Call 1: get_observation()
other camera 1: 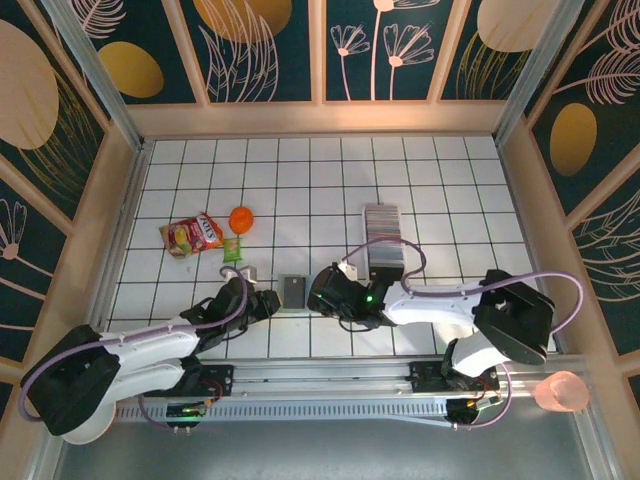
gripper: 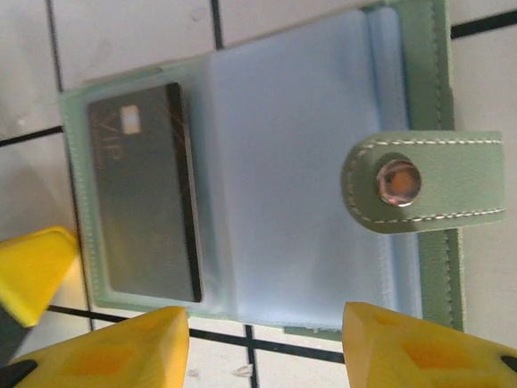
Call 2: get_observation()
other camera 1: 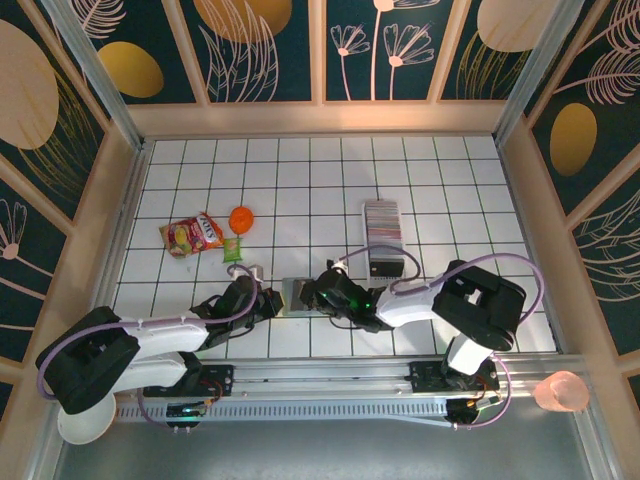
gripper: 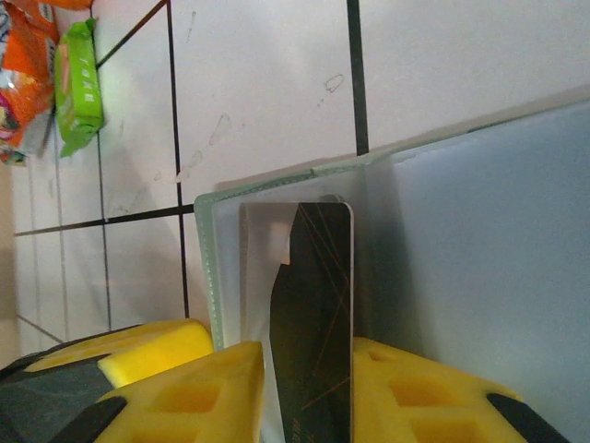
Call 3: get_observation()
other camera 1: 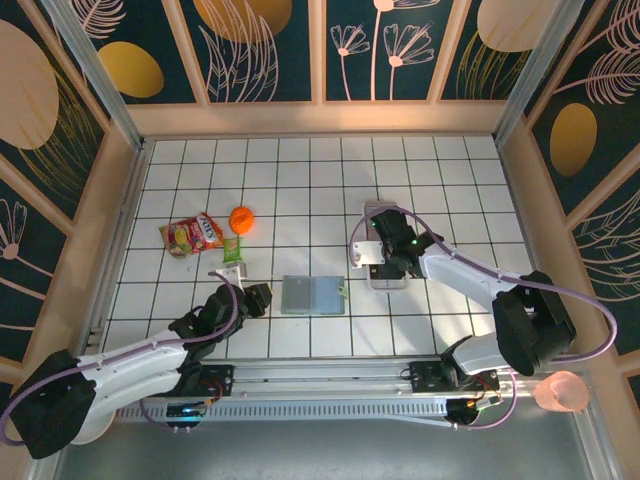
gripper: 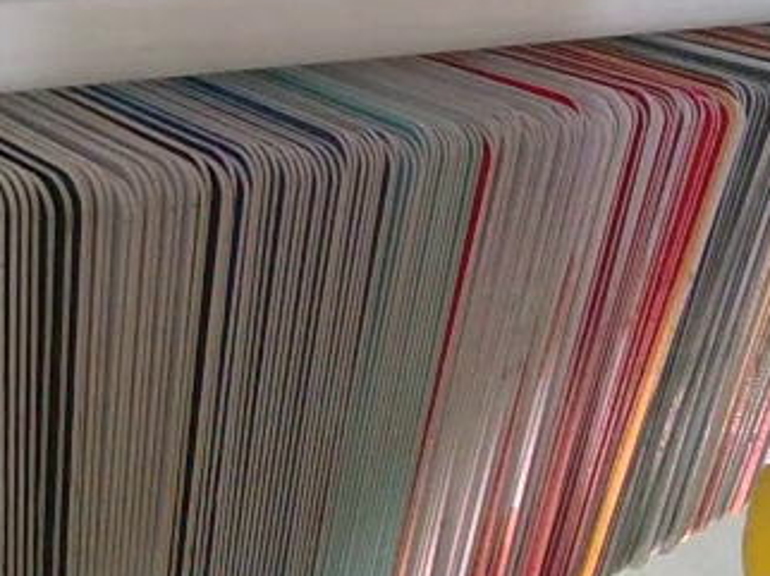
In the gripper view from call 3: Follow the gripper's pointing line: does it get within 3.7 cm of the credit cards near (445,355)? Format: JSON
{"answer": true}
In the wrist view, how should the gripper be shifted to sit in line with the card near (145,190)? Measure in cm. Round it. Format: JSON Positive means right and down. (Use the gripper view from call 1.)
{"right_cm": -5, "down_cm": -1}
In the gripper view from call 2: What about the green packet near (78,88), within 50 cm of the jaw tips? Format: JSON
{"answer": true}
